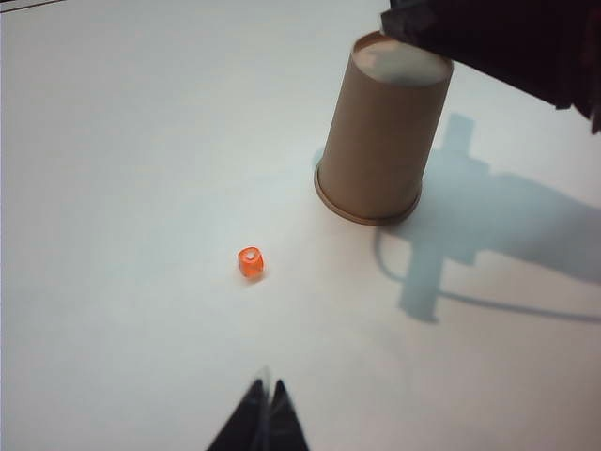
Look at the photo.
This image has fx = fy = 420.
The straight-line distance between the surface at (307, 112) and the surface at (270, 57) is 3.0 inches.
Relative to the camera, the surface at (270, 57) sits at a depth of 14.5 inches.
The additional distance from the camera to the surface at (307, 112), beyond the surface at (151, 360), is 4.8 inches.
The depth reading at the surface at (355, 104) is 8.7 inches.
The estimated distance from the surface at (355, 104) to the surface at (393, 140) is 1.1 inches.
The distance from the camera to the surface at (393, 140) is 8.8 inches.
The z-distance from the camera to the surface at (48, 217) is 10.0 inches.
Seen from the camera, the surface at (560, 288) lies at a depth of 9.9 inches.
